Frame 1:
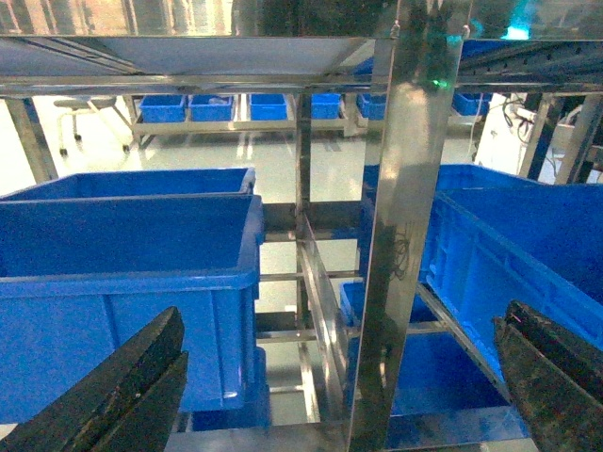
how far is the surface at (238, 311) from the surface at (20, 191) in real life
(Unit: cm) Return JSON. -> {"value_cm": 66.0}
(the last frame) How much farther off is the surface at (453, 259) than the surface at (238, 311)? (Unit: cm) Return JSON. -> {"value_cm": 19.1}
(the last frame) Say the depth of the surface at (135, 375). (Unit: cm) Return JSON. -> {"value_cm": 7.5}
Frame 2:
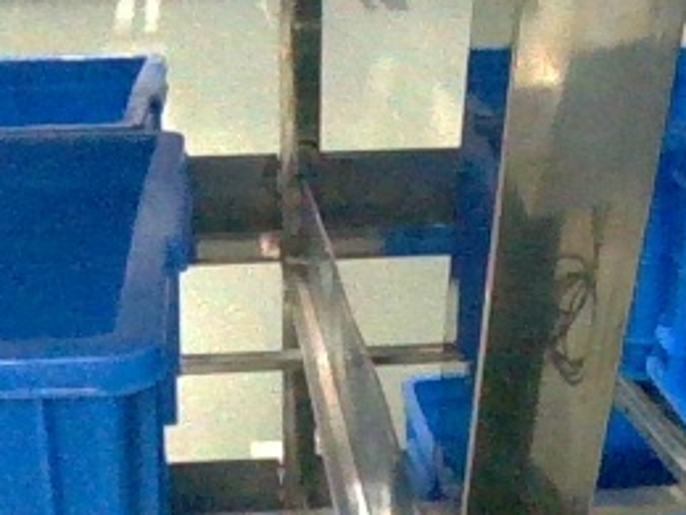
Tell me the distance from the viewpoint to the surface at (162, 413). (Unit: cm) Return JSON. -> {"value_cm": 42.1}
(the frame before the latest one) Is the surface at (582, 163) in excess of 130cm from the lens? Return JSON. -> {"value": false}
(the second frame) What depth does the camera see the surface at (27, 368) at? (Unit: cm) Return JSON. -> {"value_cm": 34.8}
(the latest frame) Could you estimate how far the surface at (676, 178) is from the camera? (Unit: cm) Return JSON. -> {"value_cm": 61.6}
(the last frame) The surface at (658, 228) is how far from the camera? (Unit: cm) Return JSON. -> {"value_cm": 64.8}
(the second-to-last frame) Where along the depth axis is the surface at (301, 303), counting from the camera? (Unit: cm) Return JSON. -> {"value_cm": 123.3}
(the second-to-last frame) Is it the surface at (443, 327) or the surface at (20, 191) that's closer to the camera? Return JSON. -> {"value": "surface at (443, 327)"}
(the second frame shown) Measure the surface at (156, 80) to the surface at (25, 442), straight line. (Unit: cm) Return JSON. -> {"value_cm": 57.2}
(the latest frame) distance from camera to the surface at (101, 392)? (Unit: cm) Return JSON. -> {"value_cm": 35.4}
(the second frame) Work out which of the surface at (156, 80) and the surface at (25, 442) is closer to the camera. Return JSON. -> {"value": "surface at (25, 442)"}
